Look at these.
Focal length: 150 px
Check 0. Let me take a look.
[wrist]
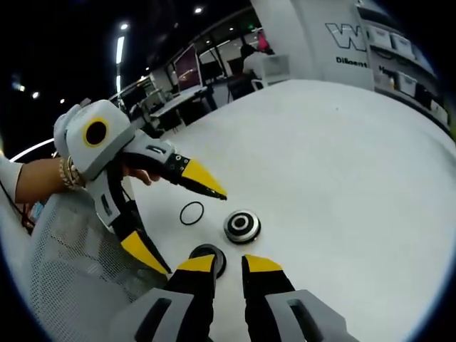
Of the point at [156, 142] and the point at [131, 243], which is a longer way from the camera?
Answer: the point at [156, 142]
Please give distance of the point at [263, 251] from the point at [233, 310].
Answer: ~0.078 m
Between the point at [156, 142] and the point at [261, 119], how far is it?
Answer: ~0.337 m
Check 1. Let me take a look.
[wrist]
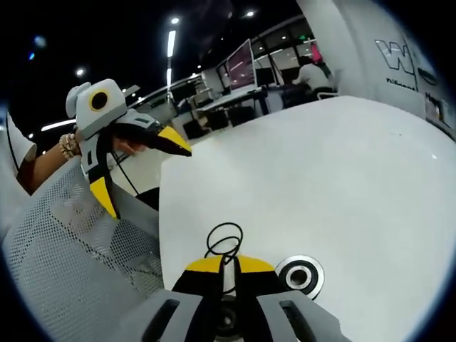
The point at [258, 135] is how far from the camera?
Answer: ~0.390 m
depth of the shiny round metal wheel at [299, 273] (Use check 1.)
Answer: ~0.088 m
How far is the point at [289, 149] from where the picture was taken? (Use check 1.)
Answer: ~0.280 m
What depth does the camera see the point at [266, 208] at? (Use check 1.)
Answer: ~0.181 m
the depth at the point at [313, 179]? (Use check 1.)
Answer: ~0.192 m
